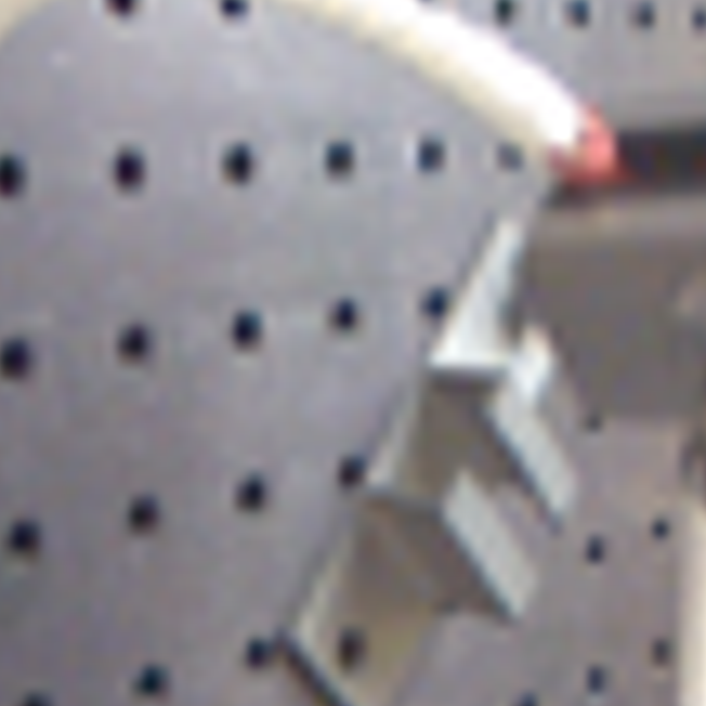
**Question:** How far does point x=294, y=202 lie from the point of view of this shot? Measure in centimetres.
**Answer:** About 27.7 cm from the camera.

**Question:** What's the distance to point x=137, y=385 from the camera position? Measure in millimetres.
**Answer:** I'd say 256 mm.

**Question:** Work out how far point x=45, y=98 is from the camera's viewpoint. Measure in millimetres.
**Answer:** Approximately 243 mm.

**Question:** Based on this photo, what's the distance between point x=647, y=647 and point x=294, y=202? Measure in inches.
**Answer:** It comes to 5.5 in.

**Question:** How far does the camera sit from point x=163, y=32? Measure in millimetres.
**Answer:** The camera is 257 mm from point x=163, y=32.

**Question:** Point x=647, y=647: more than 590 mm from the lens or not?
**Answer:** Nope.

